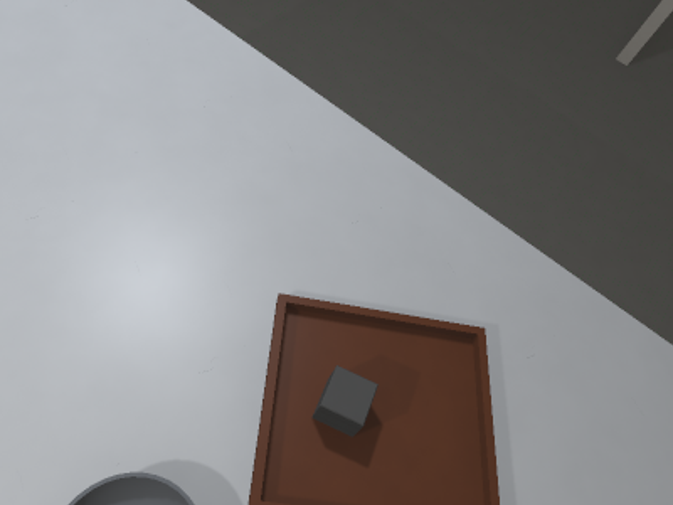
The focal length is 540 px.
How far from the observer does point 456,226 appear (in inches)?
23.70

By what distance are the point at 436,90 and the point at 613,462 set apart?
162.1 centimetres

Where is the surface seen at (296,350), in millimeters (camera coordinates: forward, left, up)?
(477, 36, -89)

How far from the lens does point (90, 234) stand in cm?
49.5

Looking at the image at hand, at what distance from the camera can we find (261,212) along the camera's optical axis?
1.813 ft

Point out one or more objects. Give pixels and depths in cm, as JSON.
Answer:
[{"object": "tray", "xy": [404, 436], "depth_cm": 45.7}, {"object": "cube", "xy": [345, 401], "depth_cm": 42.3}]

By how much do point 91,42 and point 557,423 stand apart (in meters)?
0.65

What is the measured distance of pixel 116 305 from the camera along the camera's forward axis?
46.4 centimetres

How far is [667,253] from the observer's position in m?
1.74

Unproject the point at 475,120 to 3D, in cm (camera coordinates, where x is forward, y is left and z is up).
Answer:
(188.1, -47.1, 45.0)

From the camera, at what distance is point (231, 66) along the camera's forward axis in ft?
2.16

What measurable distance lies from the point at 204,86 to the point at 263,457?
42.8 cm

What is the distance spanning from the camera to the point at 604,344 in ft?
1.84

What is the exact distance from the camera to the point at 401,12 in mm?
2124
